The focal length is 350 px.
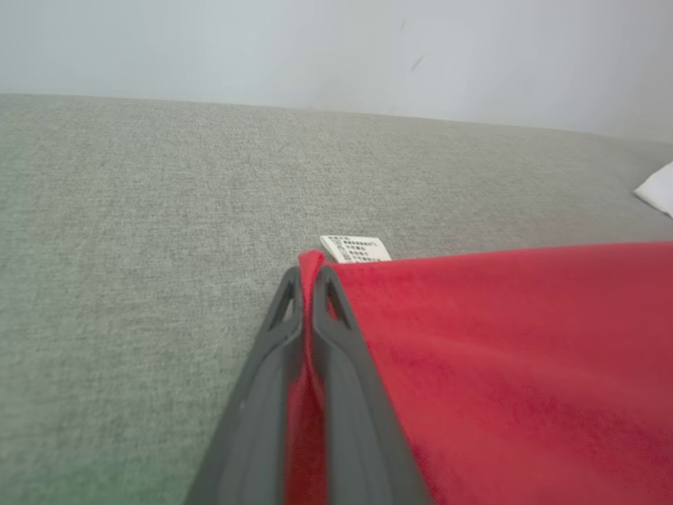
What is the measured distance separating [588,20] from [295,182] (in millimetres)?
489

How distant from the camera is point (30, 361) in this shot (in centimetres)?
8.0

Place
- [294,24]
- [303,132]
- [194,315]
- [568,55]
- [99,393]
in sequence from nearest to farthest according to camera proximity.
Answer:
[99,393] < [194,315] < [303,132] < [294,24] < [568,55]

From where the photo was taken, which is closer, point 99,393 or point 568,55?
point 99,393

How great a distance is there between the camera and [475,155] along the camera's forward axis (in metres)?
0.24

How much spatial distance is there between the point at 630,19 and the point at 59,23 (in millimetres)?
641

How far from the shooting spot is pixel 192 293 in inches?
4.18

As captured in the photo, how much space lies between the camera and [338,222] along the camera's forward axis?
150 mm

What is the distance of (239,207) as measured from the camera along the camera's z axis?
0.467 ft

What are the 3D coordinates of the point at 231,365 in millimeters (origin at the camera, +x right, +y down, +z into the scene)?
(-29, 32, 93)

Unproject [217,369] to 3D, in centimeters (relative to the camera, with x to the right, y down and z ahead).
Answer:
(-3.3, 3.2, 9.1)

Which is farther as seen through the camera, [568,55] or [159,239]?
[568,55]

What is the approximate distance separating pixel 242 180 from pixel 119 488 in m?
0.12

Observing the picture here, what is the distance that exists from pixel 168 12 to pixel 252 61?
0.09 m

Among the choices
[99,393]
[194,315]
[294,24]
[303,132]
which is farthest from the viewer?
[294,24]

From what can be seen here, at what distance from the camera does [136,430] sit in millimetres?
76

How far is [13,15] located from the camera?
0.27 metres

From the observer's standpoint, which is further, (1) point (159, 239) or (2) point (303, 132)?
(2) point (303, 132)

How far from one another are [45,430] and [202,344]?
0.135ft

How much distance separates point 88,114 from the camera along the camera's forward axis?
17.9cm

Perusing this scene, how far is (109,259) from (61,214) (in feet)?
0.11

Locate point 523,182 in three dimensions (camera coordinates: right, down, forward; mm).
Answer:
(115, -43, 224)

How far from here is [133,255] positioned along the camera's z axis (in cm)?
11.1
